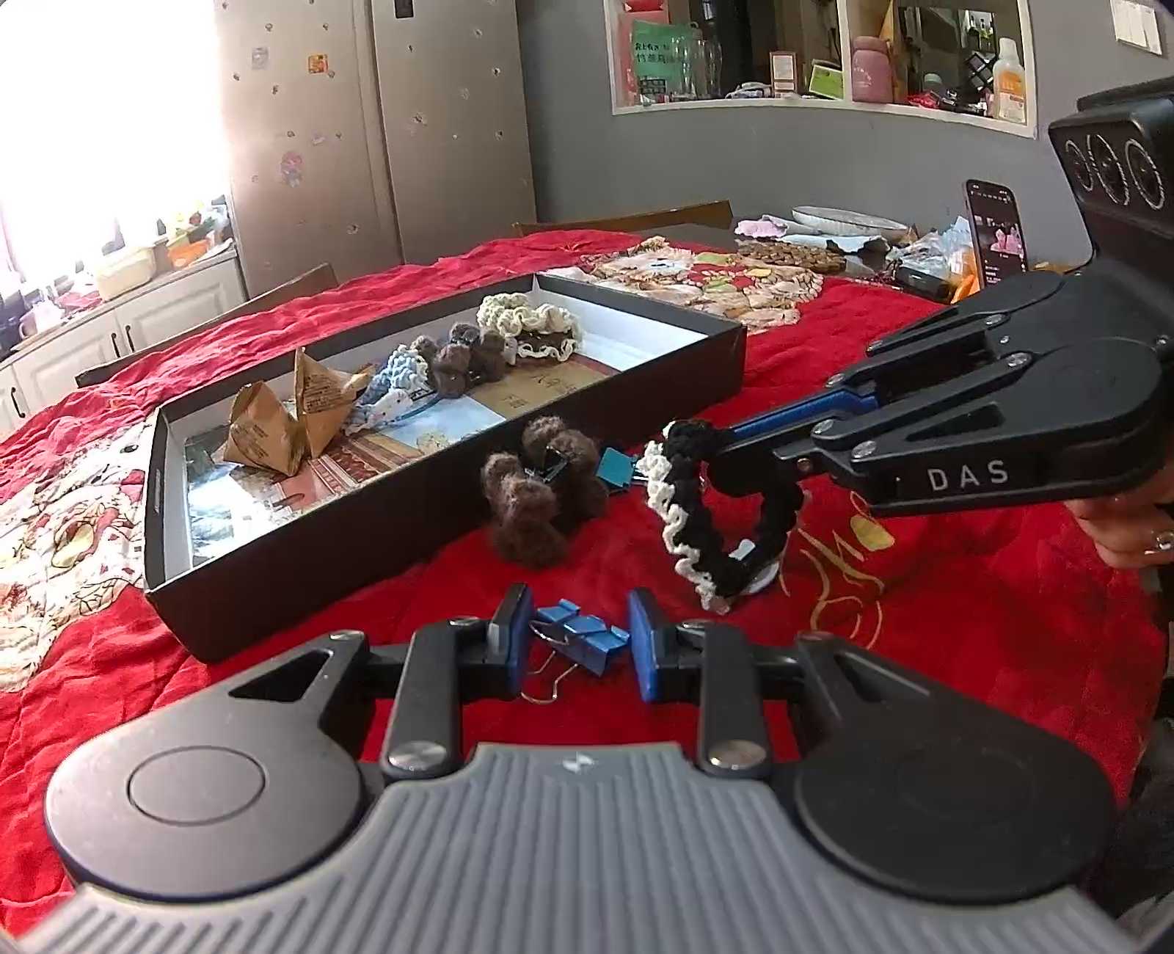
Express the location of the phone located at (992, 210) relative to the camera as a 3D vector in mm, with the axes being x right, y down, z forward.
(438, -272, 409)
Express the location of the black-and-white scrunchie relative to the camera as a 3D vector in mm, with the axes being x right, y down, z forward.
(29, 0, 172)
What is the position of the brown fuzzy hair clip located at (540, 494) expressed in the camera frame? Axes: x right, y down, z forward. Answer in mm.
(-14, 10, 186)
